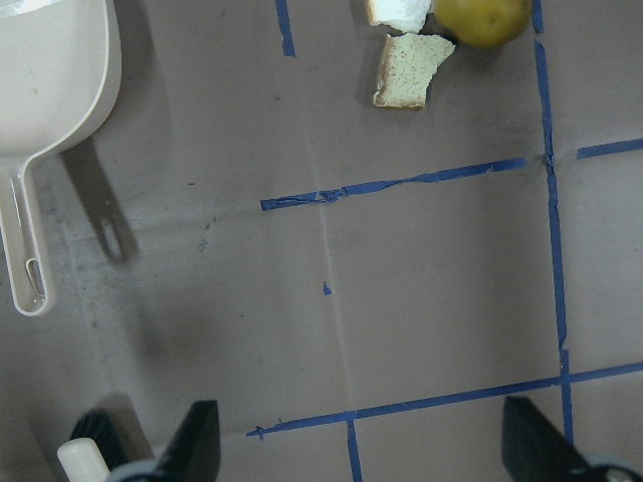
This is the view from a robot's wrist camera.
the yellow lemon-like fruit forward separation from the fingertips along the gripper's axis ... 10.3 inches.
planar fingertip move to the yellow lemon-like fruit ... Right: 4.8 inches, then up: 8.5 inches.
